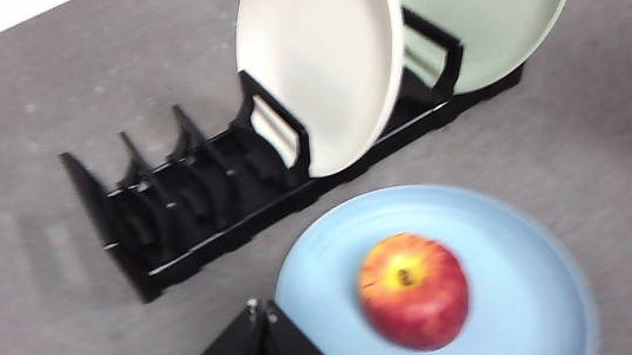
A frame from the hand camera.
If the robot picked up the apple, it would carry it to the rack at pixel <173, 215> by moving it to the left in the frame.
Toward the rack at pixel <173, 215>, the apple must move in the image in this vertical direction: up.
